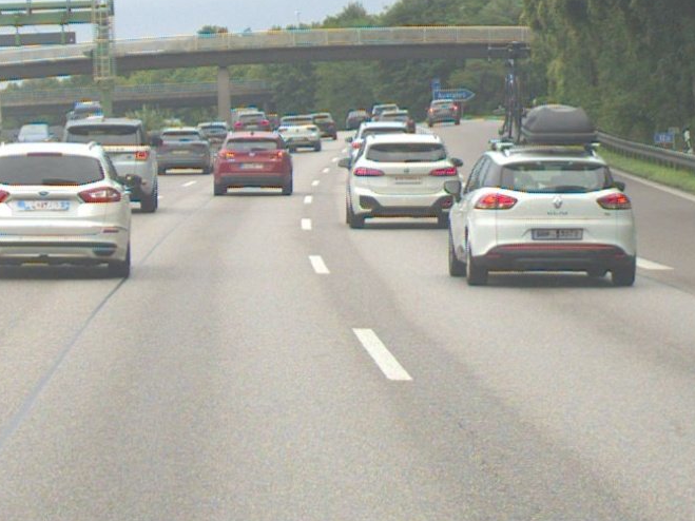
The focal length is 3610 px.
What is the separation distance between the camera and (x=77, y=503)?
602 inches

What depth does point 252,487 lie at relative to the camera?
52.4 ft

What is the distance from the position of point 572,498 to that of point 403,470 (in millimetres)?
1311

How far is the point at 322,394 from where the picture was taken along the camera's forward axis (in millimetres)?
21874

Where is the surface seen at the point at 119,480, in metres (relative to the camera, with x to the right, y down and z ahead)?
(-1.02, 0.98, 16.21)

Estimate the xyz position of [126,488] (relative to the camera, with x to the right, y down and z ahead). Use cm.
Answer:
(-97, 100, 1589)

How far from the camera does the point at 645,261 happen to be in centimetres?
3559

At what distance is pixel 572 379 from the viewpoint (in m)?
23.7

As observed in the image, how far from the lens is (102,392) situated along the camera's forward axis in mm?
21923

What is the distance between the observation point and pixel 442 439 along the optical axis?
1876 centimetres

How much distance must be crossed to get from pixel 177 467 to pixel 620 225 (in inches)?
747

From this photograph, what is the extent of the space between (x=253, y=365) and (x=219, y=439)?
241 inches

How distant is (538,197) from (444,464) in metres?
18.5

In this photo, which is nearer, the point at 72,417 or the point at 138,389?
the point at 72,417

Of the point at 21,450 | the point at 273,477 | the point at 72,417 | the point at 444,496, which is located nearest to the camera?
the point at 444,496

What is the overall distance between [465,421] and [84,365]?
5.26 meters

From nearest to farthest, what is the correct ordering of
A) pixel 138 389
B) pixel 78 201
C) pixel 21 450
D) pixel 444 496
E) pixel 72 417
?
pixel 444 496 < pixel 21 450 < pixel 72 417 < pixel 138 389 < pixel 78 201

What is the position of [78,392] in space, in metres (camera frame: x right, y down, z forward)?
(-1.63, 0.80, 21.87)

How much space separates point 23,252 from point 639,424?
17.8m

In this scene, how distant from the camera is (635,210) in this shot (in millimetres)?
35560

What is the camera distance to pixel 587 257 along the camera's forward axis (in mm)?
35675

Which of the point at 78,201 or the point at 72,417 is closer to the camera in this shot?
the point at 72,417

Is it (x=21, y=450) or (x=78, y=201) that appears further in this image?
(x=78, y=201)
